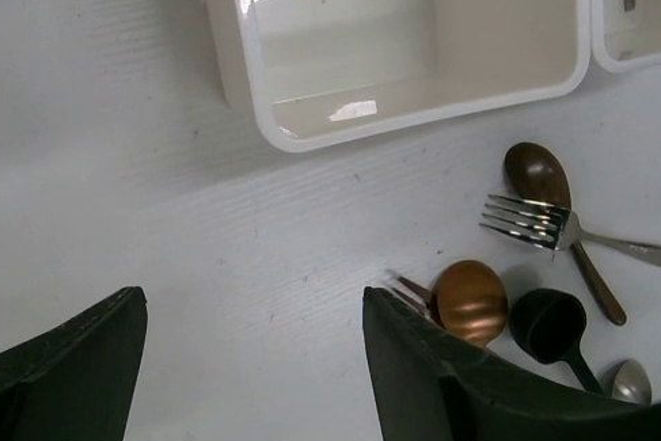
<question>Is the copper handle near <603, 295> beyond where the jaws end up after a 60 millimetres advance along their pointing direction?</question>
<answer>yep</answer>
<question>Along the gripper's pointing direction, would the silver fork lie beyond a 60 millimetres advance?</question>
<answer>yep</answer>
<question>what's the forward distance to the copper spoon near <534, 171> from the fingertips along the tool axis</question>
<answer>150 millimetres</answer>
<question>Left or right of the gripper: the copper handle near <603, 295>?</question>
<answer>right</answer>
